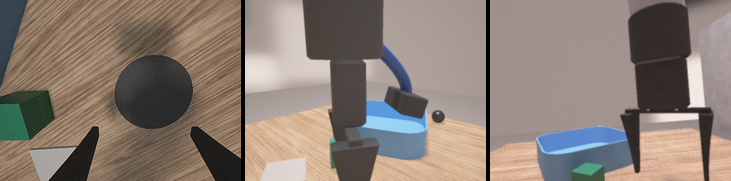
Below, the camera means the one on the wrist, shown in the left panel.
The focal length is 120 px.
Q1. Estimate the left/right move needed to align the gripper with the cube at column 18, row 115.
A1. Left: 116 mm.

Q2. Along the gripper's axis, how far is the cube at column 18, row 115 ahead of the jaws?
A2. ~10 mm.

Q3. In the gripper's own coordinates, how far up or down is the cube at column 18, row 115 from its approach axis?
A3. Up: 9 mm.

